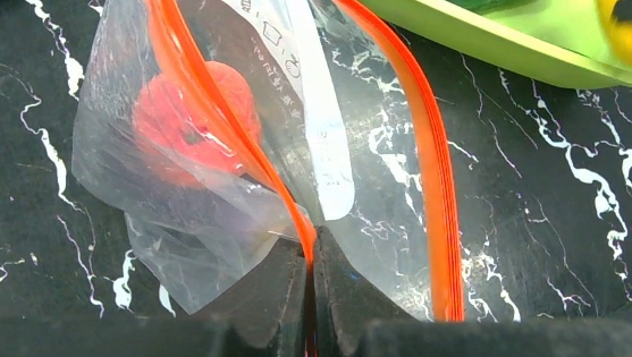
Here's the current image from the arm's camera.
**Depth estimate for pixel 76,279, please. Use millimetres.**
332mm

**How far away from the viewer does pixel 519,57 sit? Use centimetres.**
35.6cm

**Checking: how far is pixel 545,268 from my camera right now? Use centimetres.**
38.7cm

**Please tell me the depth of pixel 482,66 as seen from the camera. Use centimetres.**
40.8cm

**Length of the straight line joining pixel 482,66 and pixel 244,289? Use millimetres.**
369mm

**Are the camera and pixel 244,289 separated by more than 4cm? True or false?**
true

